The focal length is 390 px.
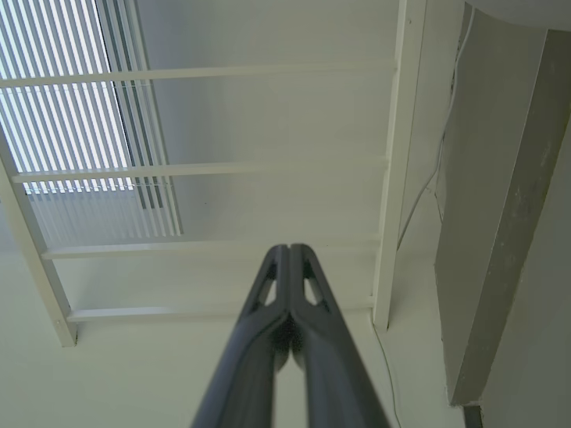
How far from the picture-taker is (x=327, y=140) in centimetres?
100.5

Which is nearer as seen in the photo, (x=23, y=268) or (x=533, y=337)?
(x=533, y=337)

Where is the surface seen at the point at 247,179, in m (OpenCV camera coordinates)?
(-0.102, -0.093, 1.040)

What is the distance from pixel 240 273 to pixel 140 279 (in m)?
0.28

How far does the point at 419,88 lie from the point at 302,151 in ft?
1.04

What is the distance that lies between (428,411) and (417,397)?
0.04 meters

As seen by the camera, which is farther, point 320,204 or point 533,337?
point 320,204

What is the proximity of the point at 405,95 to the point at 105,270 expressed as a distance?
892 millimetres

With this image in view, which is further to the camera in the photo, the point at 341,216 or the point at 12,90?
the point at 341,216

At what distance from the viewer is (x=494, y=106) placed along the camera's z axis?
710 mm

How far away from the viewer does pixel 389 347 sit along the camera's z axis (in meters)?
0.99

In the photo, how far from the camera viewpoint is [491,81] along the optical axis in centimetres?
71.8

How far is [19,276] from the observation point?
3.558 feet

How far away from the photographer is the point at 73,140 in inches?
33.53

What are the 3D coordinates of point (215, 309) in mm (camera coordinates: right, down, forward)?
(-186, 256, 1009)

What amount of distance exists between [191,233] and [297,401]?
537 millimetres

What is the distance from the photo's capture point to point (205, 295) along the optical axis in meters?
1.04

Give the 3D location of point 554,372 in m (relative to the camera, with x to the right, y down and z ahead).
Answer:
(0.487, 0.286, 0.678)

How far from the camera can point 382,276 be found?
92.7 centimetres

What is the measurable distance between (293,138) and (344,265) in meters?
0.37

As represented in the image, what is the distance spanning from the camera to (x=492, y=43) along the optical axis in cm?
70.7
